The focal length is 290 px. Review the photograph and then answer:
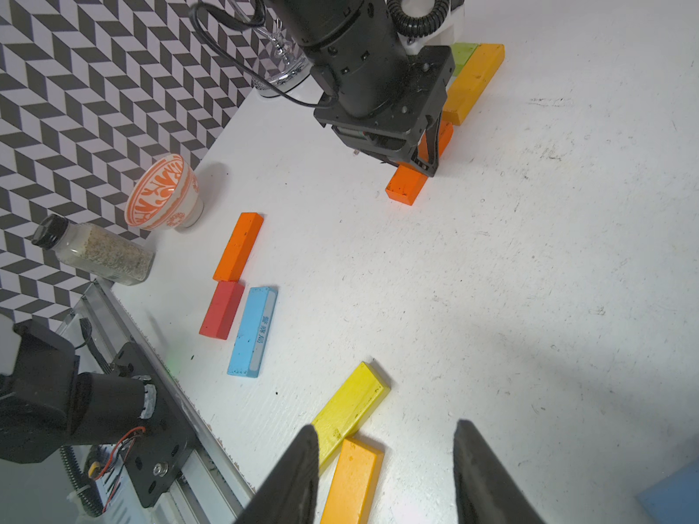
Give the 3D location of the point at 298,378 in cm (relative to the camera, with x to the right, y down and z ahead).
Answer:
(-4.4, 9.8, 26.1)

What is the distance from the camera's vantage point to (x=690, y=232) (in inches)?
7.04

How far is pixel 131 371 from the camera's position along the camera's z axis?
13.95 inches

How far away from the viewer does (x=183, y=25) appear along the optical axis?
516mm

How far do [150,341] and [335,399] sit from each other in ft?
0.91

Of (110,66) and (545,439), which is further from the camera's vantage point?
(110,66)

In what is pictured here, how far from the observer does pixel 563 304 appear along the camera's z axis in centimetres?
19.3

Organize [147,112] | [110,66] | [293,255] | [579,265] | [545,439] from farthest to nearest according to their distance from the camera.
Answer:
[147,112] > [110,66] > [293,255] > [579,265] > [545,439]

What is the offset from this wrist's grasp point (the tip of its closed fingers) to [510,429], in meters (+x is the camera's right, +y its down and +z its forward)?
(0.093, 0.045, 0.085)

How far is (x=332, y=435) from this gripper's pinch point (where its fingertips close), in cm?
14.3

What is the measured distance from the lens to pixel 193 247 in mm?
421

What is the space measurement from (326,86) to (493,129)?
173 millimetres

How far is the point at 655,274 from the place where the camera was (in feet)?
0.58

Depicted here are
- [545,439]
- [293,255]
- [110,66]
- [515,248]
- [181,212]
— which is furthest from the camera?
[110,66]

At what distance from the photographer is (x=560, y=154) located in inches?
9.43

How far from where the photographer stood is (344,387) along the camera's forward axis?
0.23m

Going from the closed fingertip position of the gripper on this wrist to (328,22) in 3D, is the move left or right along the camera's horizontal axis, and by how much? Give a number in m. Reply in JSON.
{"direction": "left", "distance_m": 0.021}

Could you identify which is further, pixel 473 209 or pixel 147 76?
pixel 147 76

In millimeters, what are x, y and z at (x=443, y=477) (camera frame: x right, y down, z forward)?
(61, 130, 183)

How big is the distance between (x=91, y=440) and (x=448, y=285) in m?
0.34

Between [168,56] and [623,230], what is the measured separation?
2.159 feet

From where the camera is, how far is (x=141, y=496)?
0.28 meters

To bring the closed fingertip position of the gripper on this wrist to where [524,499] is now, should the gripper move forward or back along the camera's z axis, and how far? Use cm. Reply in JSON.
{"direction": "back", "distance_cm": 3.1}

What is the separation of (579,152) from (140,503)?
487 mm

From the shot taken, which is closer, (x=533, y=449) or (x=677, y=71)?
(x=533, y=449)

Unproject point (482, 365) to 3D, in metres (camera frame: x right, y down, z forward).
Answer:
(0.094, 0.068, 0.200)

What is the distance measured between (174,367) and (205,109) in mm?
455
